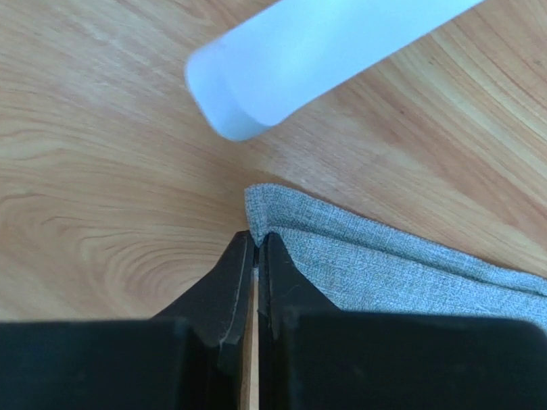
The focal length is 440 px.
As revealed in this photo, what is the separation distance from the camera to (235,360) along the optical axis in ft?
0.206

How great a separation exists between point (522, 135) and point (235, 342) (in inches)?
5.74

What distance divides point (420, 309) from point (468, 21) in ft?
0.351

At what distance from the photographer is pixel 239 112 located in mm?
117

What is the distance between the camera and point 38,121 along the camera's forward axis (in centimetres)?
13.8

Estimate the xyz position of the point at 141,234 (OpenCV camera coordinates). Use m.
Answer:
(-0.047, 0.010, 0.154)

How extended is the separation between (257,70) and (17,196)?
3.66 inches

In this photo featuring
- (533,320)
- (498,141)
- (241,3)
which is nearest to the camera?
(241,3)

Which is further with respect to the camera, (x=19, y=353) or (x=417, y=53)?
(x=417, y=53)

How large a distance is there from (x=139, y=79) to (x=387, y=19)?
7.8 cm

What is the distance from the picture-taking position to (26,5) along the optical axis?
0.127m

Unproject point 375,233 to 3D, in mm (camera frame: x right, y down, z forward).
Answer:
(38, 10, 164)

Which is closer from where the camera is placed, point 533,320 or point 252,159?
point 252,159

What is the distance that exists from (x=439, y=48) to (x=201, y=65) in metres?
0.084

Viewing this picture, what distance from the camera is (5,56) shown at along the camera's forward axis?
130mm

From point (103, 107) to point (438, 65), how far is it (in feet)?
0.373

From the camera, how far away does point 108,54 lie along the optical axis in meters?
0.134

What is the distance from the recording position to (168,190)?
5.92 inches

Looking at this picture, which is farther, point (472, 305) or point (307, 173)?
point (472, 305)

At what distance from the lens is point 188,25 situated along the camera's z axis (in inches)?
5.31

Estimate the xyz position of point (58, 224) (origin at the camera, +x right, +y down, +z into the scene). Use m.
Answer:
(-0.075, 0.007, 0.149)

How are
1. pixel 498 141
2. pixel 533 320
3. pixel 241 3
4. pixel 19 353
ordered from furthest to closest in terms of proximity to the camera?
pixel 533 320
pixel 498 141
pixel 241 3
pixel 19 353

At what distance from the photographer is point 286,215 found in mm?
156
